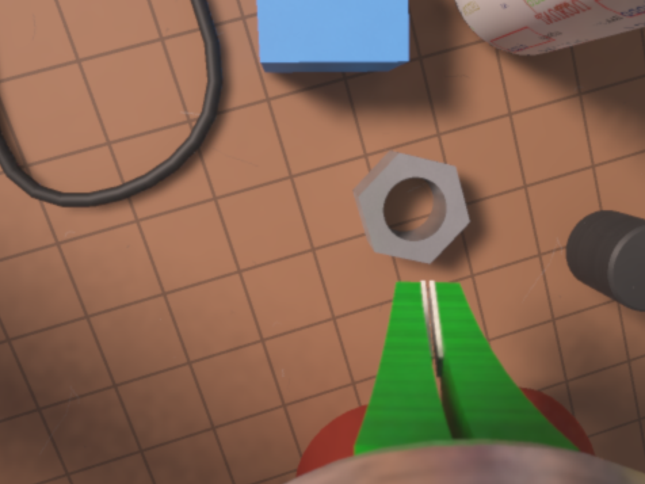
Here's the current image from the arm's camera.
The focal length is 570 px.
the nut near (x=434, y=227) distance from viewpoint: 184mm.
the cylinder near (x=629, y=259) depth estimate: 171mm.
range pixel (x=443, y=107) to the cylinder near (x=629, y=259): 77mm.
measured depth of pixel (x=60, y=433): 204mm.
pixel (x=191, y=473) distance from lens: 210mm.
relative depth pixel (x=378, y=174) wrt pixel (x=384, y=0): 26mm.
